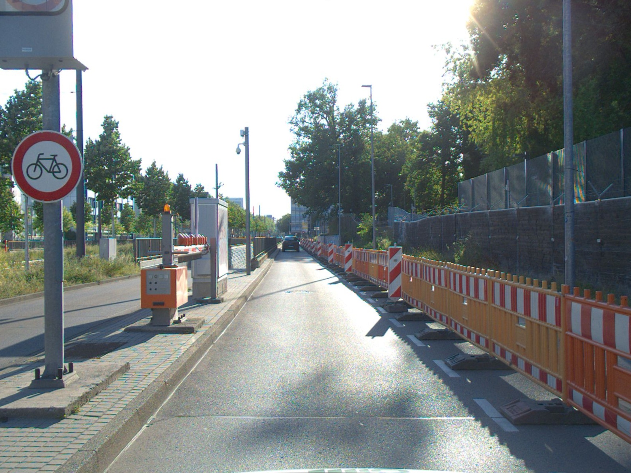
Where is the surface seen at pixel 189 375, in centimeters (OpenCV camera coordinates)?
(-138, 145, 698)

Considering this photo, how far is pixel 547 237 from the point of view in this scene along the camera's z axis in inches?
669

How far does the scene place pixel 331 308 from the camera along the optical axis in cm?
1381

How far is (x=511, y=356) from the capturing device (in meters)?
7.07

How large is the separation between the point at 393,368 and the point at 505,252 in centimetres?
1359

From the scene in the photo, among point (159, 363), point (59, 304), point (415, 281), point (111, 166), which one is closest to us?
point (159, 363)

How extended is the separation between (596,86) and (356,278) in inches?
399

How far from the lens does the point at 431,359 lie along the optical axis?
26.8 feet

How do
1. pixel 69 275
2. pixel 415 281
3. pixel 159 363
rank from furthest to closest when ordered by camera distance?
pixel 69 275 → pixel 415 281 → pixel 159 363

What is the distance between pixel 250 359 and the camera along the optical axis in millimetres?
8052

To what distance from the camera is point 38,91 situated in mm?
20571

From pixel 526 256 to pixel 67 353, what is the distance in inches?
554

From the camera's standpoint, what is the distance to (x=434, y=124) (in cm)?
6978

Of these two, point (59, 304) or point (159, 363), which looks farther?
point (59, 304)

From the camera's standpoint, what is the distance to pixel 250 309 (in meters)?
13.7

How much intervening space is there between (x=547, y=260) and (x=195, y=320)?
1062cm

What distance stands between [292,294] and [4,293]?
275 inches

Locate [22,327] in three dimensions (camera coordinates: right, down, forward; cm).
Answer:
(-496, 147, 1087)

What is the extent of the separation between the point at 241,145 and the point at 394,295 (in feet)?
39.5

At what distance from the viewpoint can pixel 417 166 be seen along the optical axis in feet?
226

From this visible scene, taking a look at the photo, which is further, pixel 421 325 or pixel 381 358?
pixel 421 325

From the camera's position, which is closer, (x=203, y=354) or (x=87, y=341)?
(x=203, y=354)

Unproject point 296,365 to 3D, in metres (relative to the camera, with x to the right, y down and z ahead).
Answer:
(-0.23, 1.50, 7.76)
